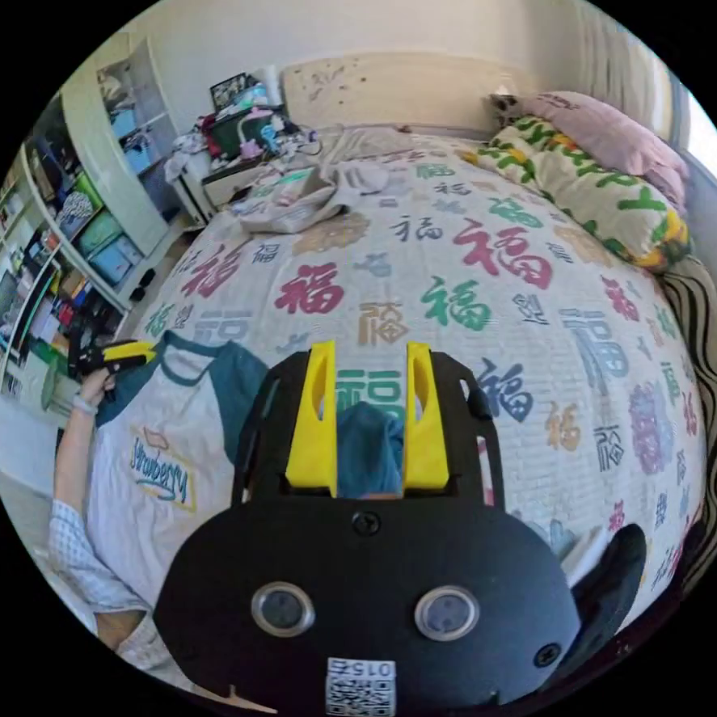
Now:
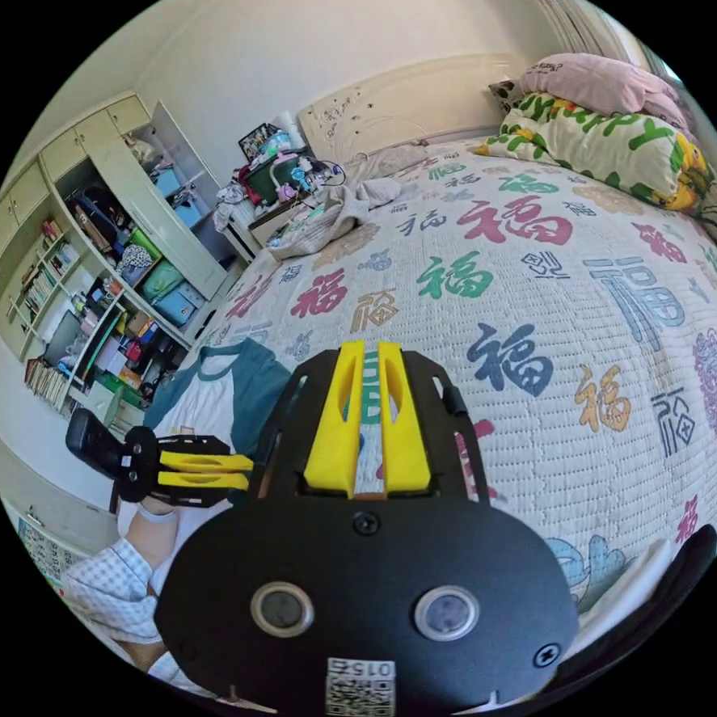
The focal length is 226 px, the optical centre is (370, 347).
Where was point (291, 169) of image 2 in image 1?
[262, 126]
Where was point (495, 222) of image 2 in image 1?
[488, 250]
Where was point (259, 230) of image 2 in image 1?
[213, 186]
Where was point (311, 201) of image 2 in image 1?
[280, 166]
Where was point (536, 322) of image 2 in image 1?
[524, 363]
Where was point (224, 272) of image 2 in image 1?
[165, 225]
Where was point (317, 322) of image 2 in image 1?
[312, 323]
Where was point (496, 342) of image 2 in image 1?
[495, 377]
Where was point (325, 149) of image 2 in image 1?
[302, 111]
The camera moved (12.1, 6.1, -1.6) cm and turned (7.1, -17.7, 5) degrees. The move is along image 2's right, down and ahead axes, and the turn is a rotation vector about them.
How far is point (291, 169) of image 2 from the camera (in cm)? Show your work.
In image 1: (262, 126)
Lens distortion: too large to triangulate
Depth: about 134.0 cm
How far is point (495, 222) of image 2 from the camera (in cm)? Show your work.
In image 1: (488, 250)
Lens distortion: too large to triangulate
Depth: about 38.4 cm
